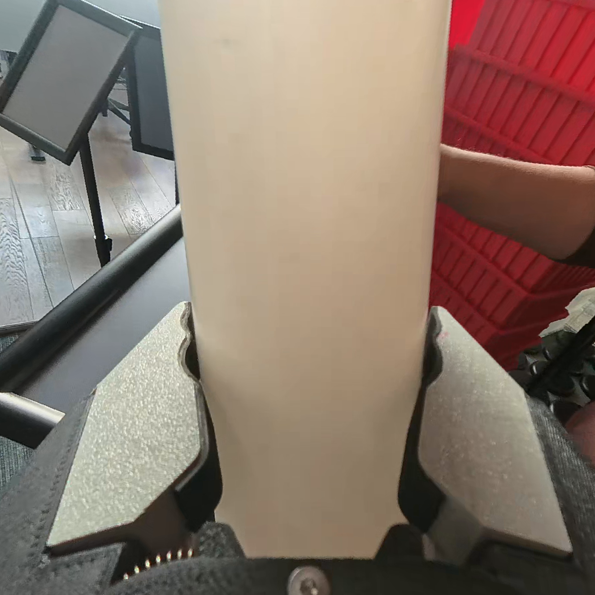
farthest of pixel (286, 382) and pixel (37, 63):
pixel (37, 63)
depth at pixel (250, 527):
4.0 inches
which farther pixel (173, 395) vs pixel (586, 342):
pixel (586, 342)
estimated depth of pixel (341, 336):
3.3 inches
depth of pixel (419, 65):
3.1 inches
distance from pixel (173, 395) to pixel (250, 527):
2.0 inches
